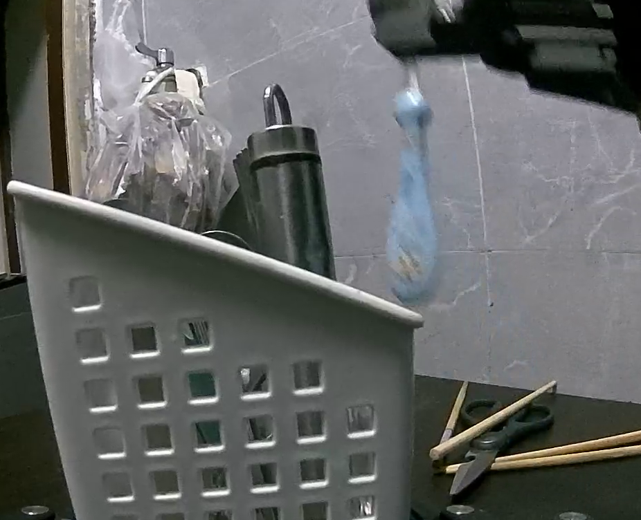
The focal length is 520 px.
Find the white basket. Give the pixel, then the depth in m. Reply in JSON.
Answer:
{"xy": [228, 411], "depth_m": 0.088}

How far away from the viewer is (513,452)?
0.351 meters

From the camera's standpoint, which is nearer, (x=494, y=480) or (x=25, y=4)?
(x=494, y=480)

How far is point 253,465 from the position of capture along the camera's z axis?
0.294 ft

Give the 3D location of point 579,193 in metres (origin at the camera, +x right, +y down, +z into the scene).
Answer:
(0.254, -0.074, 0.463)

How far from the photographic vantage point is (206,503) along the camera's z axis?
8.8 centimetres

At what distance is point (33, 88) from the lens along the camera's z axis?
1.434 m

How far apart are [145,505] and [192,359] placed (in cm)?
3.1

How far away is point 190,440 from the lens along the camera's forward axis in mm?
87

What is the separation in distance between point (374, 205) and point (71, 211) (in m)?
0.559

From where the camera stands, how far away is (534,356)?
504 millimetres

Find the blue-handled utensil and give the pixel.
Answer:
(412, 231)

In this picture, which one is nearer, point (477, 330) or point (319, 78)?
point (477, 330)

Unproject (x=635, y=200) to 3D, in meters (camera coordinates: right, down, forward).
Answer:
(0.298, -0.070, 0.426)

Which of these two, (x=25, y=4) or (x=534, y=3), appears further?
(x=25, y=4)

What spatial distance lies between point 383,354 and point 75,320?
0.056 metres

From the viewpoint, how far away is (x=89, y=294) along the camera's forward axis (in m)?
0.085

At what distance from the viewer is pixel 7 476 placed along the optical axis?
13.19 inches

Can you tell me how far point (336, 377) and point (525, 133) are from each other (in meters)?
0.481
